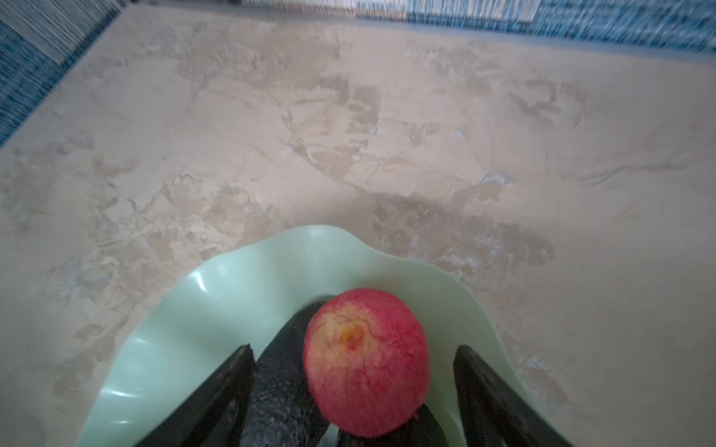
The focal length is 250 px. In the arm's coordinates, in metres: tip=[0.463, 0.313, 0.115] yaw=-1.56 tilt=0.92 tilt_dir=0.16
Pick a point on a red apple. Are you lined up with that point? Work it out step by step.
Red apple: pixel (366, 362)
Spot straight below the gripper: (353, 363)
Gap right in the picture: about 0.005 m
Gap up in the picture: about 0.000 m
Picture right, in the arm's axes = (cos(yaw), sin(yaw)) = (cos(-1.56), sin(-1.56)) = (0.011, -1.000)
Picture up, in the arm's axes = (-sin(yaw), cos(yaw)) = (1.000, 0.011)
Move = gap right * picture right + gap up * picture up = 0.005 * (0.011, -1.000) + 0.000 * (1.000, 0.011) = (0.000, -0.005) m
New position = tip + move = (0.463, 0.313) + (0.000, -0.005) = (0.463, 0.308) m
Length of the move = sqrt(0.000^2 + (-0.005)^2) = 0.005 m
Lined up (within 0.02 m)? 0.005 < 0.02, so yes
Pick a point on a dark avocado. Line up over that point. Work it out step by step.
Dark avocado: pixel (284, 419)
Spot straight below the gripper: (353, 363)
Gap right in the picture: about -0.041 m
Gap up in the picture: about -0.026 m
Picture right, in the arm's axes = (cos(yaw), sin(yaw)) = (cos(-1.56), sin(-1.56)) = (0.011, -1.000)
Picture up, in the arm's axes = (-sin(yaw), cos(yaw)) = (1.000, 0.011)
Move = gap right * picture right + gap up * picture up = -0.041 * (0.011, -1.000) + (-0.026) * (1.000, 0.011) = (-0.026, 0.041) m
New position = tip + move = (0.463, 0.313) + (-0.026, 0.041) = (0.437, 0.354) m
Length of the move = sqrt((-0.026)^2 + 0.041^2) = 0.049 m
Lined up before moving (within 0.02 m)? 0.049 >= 0.02, so no
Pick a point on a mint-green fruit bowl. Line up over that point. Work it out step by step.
Mint-green fruit bowl: pixel (229, 306)
Spot straight below the gripper: (353, 363)
Gap right in the picture: about -0.088 m
Gap up in the picture: about 0.028 m
Picture right, in the arm's axes = (cos(yaw), sin(yaw)) = (cos(-1.56), sin(-1.56)) = (0.011, -1.000)
Picture up, in the arm's axes = (-sin(yaw), cos(yaw)) = (1.000, 0.011)
Move = gap right * picture right + gap up * picture up = -0.088 * (0.011, -1.000) + 0.028 * (1.000, 0.011) = (0.027, 0.088) m
New position = tip + move = (0.463, 0.313) + (0.027, 0.088) = (0.490, 0.401) m
Length of the move = sqrt(0.027^2 + 0.088^2) = 0.092 m
Lined up before moving (within 0.02 m)? 0.092 >= 0.02, so no
